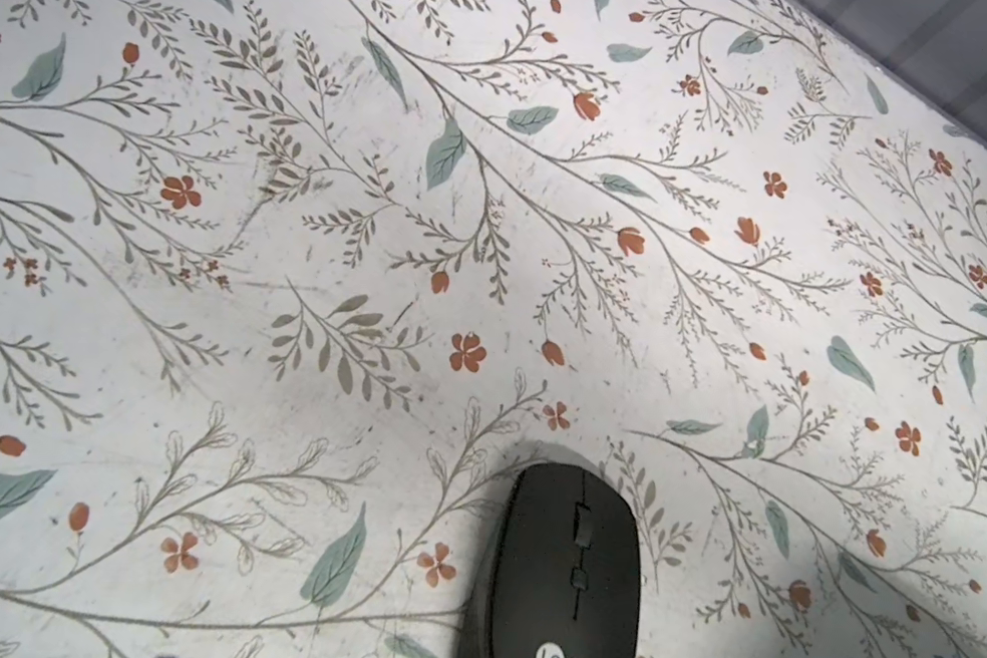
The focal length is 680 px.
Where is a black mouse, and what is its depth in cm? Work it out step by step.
Location: (549, 642)
Opposite edges: (468, 603), (636, 640)
Apparent span = sqrt((636 - 468)^2 + (640 - 603)^2) = 172 px
Actual span ≈ 5.9 cm
Distance = focal length * actual span / apparent span = 680 * 5.9 / 172 = 23.3 cm
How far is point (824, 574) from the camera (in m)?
0.30
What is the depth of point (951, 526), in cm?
33.3
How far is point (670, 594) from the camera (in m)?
0.27
